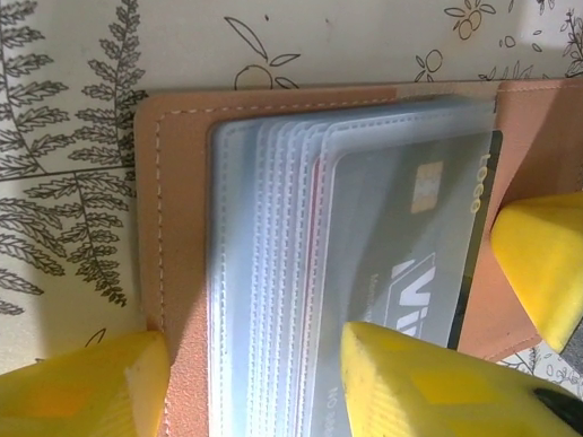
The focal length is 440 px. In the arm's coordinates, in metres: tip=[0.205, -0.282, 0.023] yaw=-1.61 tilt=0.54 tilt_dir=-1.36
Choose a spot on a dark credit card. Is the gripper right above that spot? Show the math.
Dark credit card: pixel (409, 242)
Where the gripper would land: (250, 346)
Offset right in the image ≈ 0.037 m
Offset up in the image ≈ 0.018 m
Image right, in the arm's axes = (cos(yaw), sin(yaw)) = (cos(-1.61), sin(-1.61)) = (-0.039, -0.999)
Image up, in the arm's axes = (-sin(yaw), cos(yaw)) = (0.999, -0.039)
Move = offset right × image right + offset up × image up = 0.037 × (-0.039, -0.999) + 0.018 × (0.999, -0.039) = (0.017, -0.038) m
Goal = tip + move = (0.205, -0.282) + (0.017, -0.038) = (0.222, -0.320) m
Length of the move = √(0.017² + (-0.038)²) = 0.042 m
Lined up (within 0.02 m)? 0.042 ≥ 0.02, so no
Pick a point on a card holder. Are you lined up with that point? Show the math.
Card holder: pixel (182, 252)
Where the gripper would land: (250, 346)
Offset right in the image ≈ -0.011 m
Offset up in the image ≈ 0.023 m
Image right, in the arm's axes = (cos(yaw), sin(yaw)) = (cos(-1.61), sin(-1.61)) = (-0.039, -0.999)
Image up, in the arm's axes = (-sin(yaw), cos(yaw)) = (0.999, -0.039)
Move = offset right × image right + offset up × image up = -0.011 × (-0.039, -0.999) + 0.023 × (0.999, -0.039) = (0.023, 0.010) m
Goal = tip + move = (0.205, -0.282) + (0.023, 0.010) = (0.228, -0.272) m
Length of the move = √(0.023² + 0.010²) = 0.025 m
Lined up (within 0.02 m)? 0.025 ≥ 0.02, so no
